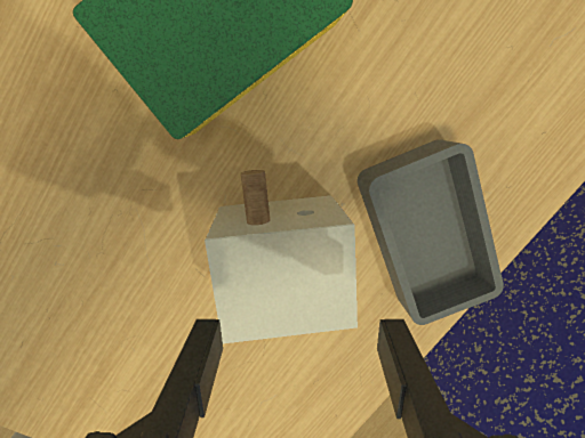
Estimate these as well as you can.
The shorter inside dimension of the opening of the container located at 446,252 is 51 mm.
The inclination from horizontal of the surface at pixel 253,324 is 0°.
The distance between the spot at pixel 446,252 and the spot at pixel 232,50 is 182 mm.
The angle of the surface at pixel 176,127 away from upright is 89°.
